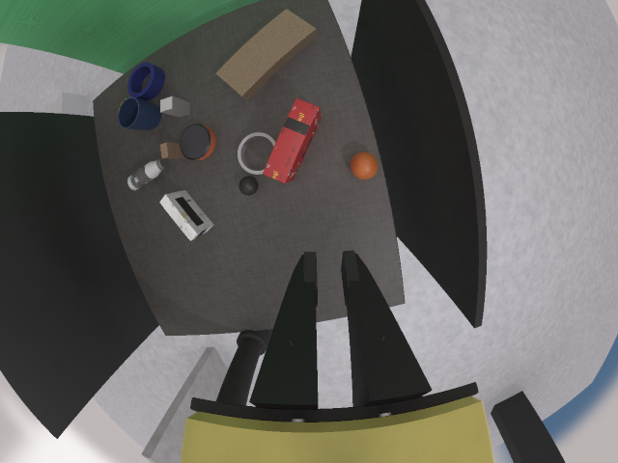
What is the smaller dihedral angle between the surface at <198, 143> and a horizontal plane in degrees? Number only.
0
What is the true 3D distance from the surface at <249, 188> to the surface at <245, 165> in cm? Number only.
5.6
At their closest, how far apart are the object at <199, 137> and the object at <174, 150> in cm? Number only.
1.0
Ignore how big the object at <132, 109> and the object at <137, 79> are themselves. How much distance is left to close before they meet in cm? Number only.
1.4
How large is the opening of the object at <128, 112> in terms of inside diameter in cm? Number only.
7.1
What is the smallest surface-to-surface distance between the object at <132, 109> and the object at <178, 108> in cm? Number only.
5.5
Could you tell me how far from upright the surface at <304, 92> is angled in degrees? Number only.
90
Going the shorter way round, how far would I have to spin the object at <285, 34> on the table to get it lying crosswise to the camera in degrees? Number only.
45
